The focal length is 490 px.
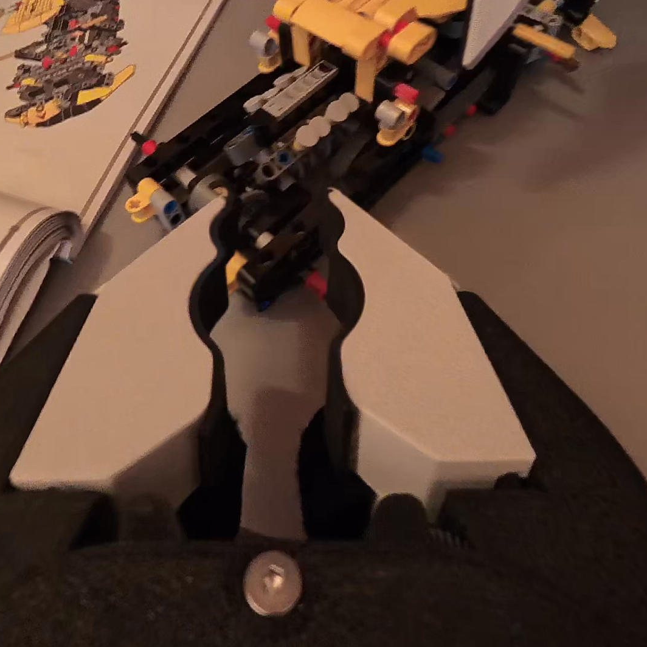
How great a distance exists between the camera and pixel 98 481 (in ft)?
0.213

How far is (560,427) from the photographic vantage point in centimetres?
7.6

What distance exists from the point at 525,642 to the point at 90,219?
195 mm

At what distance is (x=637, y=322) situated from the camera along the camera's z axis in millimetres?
183

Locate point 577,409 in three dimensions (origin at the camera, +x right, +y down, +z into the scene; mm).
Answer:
(37, 11, 79)

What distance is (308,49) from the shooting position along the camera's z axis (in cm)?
16.5

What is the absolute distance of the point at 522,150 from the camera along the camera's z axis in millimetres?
211

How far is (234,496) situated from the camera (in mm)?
160

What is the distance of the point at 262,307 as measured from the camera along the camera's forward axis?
177 millimetres

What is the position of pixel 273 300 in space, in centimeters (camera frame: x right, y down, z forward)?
(-1.9, -1.1, 17.8)

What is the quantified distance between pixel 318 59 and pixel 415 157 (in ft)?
0.189

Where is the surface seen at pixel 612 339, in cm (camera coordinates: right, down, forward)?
(9.8, 0.2, 18.0)

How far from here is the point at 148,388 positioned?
7.6cm

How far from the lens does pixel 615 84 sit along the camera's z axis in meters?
0.225
